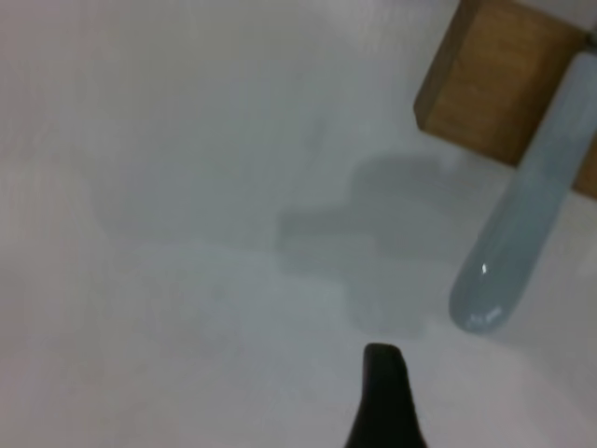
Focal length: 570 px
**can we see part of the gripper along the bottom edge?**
yes, a bit of it

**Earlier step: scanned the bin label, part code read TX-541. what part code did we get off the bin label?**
The part code was TX-541.

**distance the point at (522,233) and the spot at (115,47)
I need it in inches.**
They're about 4.9 inches apart.

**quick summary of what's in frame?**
A smooth grey-blue handle-like object lies across a brown wooden-looking block on a pale surface, with a dark gripper tip at the bottom.

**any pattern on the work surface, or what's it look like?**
plain, with soft shadows

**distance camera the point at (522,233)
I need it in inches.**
It's 5.0 inches away.

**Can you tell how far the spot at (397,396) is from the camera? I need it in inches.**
The camera is 3.9 inches from the spot at (397,396).

